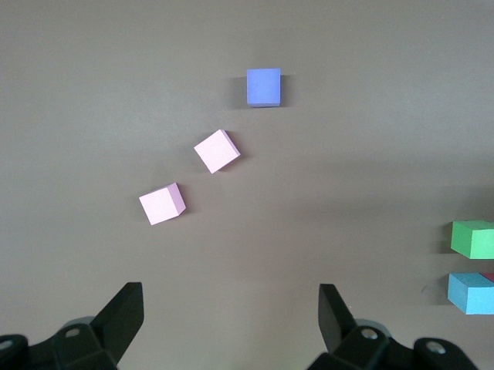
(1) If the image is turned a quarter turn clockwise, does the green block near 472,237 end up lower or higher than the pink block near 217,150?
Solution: lower
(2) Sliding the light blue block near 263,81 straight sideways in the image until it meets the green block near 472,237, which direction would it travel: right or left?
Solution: right
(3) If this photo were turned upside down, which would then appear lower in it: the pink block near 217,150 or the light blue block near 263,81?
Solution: the light blue block
